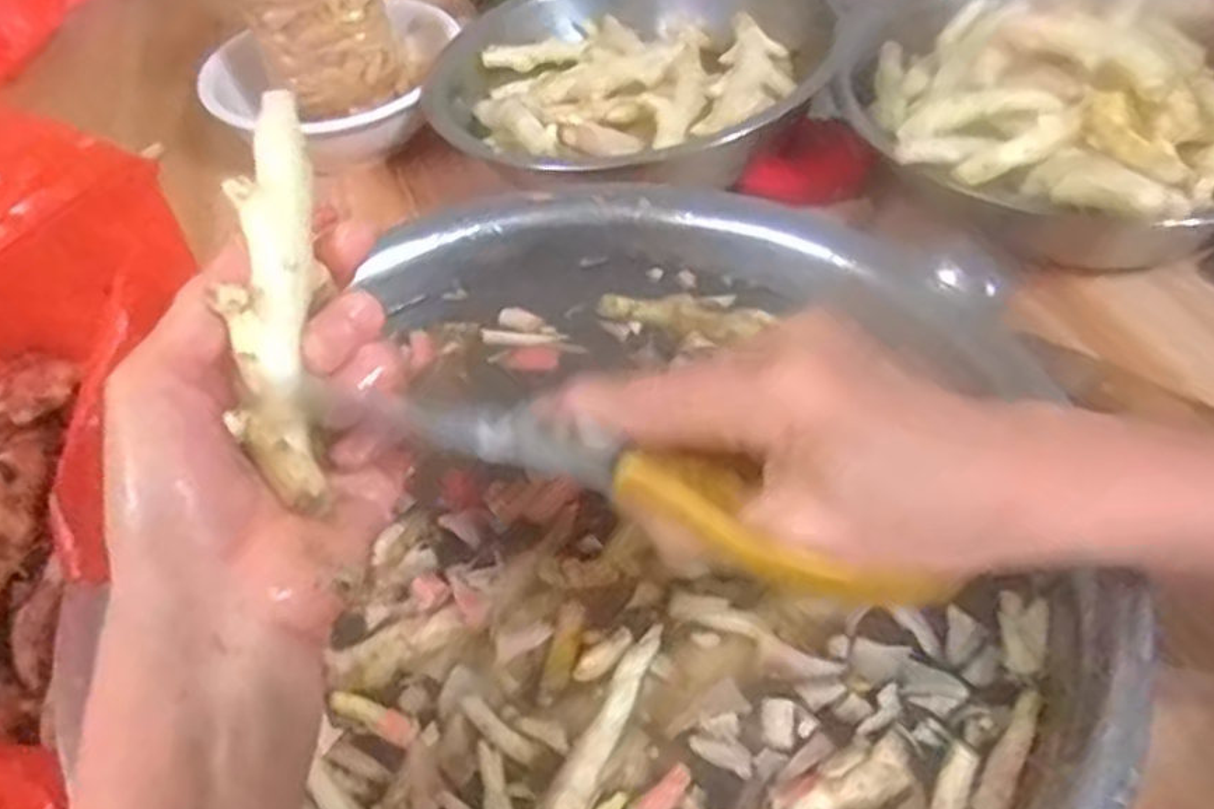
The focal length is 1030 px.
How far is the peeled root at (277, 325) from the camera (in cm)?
32.5
